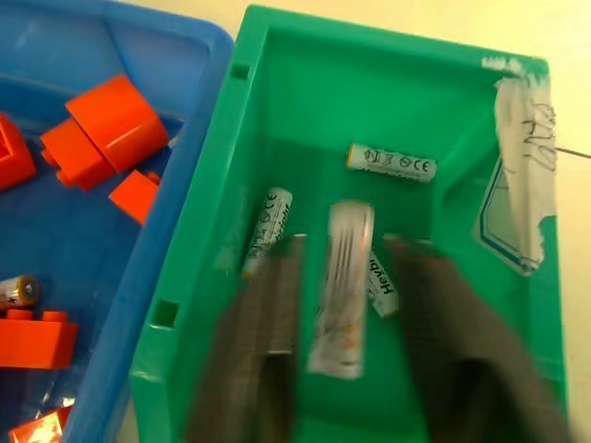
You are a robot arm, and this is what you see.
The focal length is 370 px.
How far does the orange bricks near (103, 129) lie from the point of view of this shot? I need it in inches. Answer: 7.3 inches.
How far apart are the orange bricks near (103, 129) and the spot at pixel (548, 341) in real space, point to point? I need it in inches. Answer: 8.2 inches.
When you look at this picture and think about how far things are from the camera, which would you say is nearer, the spot at pixel (54, 217) or the spot at pixel (552, 188)? Answer: The spot at pixel (552, 188).
Measure the spot at pixel (54, 217) to the spot at pixel (523, 131), straight line. I need it in inches. Answer: 8.9 inches.
Compute the depth of the spot at pixel (548, 341) in camera coordinates. I need it in inches. Answer: 4.4 inches.
Need depth of the spot at pixel (523, 131) from the camera. I need it in inches. Answer: 5.4 inches.
